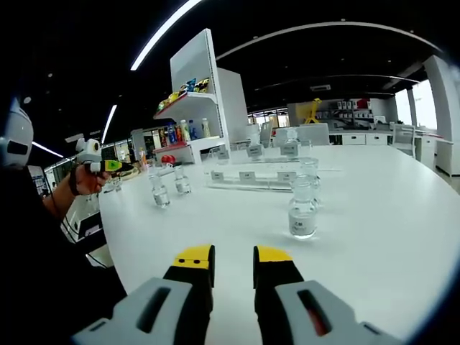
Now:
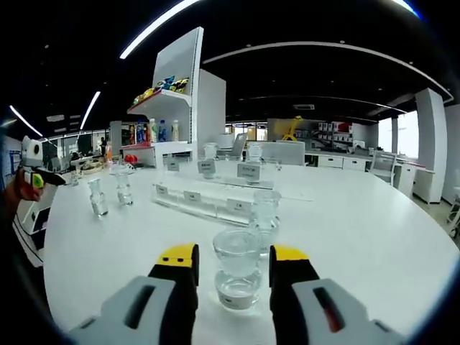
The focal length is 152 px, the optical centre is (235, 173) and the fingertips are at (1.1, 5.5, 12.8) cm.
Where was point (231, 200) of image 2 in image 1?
[280, 173]
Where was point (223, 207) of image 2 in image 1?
[274, 179]
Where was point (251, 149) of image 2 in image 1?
[287, 133]
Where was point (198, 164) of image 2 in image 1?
[247, 150]
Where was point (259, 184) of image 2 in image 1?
[299, 159]
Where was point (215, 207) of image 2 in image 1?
[267, 181]
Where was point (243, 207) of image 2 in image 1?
[290, 176]
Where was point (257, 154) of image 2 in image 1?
[293, 136]
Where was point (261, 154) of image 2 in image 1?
[296, 135]
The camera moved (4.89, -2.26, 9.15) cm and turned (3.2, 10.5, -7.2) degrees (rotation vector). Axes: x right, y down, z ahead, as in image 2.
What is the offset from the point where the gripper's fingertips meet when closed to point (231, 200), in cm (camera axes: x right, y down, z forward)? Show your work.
In image 1: (280, 173)
Lens distortion: too large to triangulate
Estimated depth ≈ 29.0 cm
Right of the camera ≈ -0.9 cm
Down from the camera ≈ 5.4 cm
Offset = (right, down, depth) − fingertips = (-0.9, 5.4, 29.0) − (1.1, 5.5, 12.8) = (-2.0, -0.1, 16.2) cm
Would the fingertips close on that exact spot? no
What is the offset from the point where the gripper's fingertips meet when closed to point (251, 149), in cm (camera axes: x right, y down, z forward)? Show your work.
In image 1: (287, 133)
Lens distortion: too large to triangulate
Estimated depth ≈ 32.3 cm
Right of the camera = (x − centre x) × depth ÷ focal length = (251 − 235) × 32.3 ÷ 152 = 3.4 cm
Down from the camera = (y − centre y) × depth ÷ focal length = (149 − 173) × 32.3 ÷ 152 = -5.1 cm
Offset = (right, down, depth) − fingertips = (3.4, -5.1, 32.3) − (1.1, 5.5, 12.8) = (2.3, -10.6, 19.5) cm
Would the fingertips close on that exact spot? no
